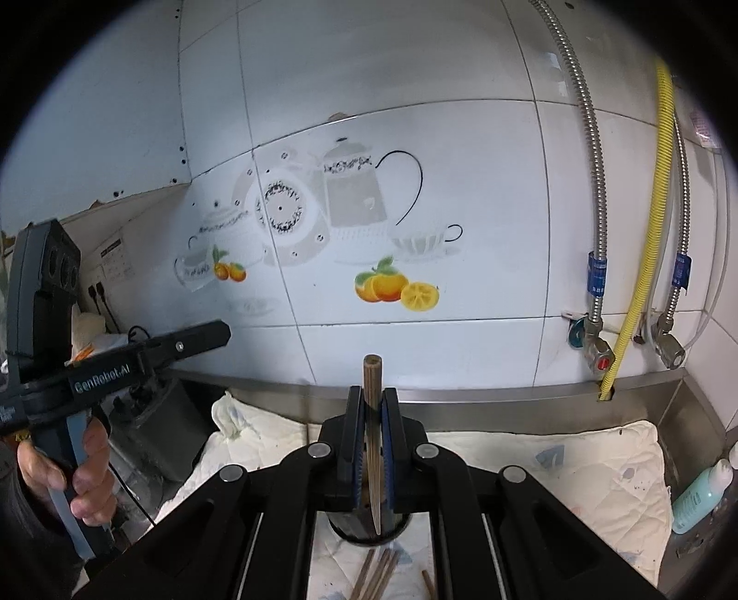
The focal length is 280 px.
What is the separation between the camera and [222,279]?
1.289ft

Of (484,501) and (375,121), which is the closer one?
(484,501)

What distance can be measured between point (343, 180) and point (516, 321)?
0.26m

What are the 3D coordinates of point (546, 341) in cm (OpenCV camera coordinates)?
(22.6, 3.0, 31.2)

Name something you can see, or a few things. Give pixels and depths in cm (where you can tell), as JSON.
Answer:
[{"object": "quilted white cloth", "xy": [577, 466], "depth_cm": 29.3}, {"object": "pale teal bottle", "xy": [701, 494]}, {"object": "stainless steel table", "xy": [508, 393], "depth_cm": 34.8}, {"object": "ribbed yellow hose", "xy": [646, 277]}]

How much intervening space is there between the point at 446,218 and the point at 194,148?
0.37 metres

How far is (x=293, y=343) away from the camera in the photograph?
415 mm

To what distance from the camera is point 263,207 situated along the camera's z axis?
0.32 meters

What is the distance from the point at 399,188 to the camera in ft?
0.91

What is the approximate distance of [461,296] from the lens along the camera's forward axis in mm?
317

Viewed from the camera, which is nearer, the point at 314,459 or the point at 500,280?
the point at 314,459

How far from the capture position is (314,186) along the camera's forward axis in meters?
0.30

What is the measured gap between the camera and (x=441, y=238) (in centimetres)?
29.2

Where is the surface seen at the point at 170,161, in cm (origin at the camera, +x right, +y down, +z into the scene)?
(-28.2, -22.2, 28.0)

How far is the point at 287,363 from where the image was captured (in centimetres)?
44.0

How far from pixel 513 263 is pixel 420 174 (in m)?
0.14

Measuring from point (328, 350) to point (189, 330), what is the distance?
0.26m

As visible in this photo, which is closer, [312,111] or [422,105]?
[422,105]
